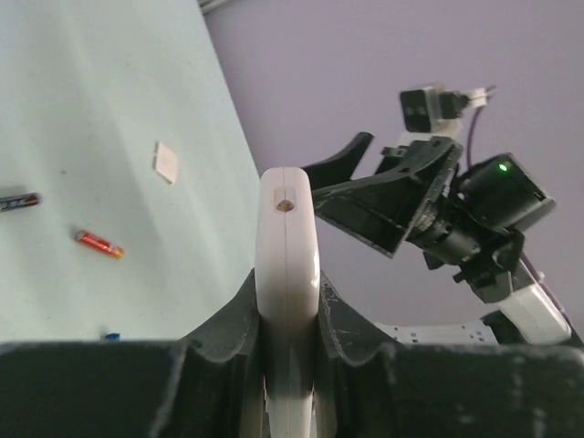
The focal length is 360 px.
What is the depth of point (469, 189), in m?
0.326
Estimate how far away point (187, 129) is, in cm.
55.1
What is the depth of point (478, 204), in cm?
32.4
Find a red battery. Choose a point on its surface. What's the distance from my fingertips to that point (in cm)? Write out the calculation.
Where the fingertips would meet: pixel (290, 263), depth ≈ 14.9 cm
Red battery: pixel (84, 236), depth ≈ 29.5 cm
Ahead = object depth − fingertip depth = 29.5 − 14.9 = 14.6 cm
Right of the fingertips ≈ -17.4 cm
Down from the fingertips ≈ -0.5 cm
Distance = √(ahead² + right² + down²) = √(14.6² + (-17.4)² + (-0.5)²) = 22.7 cm
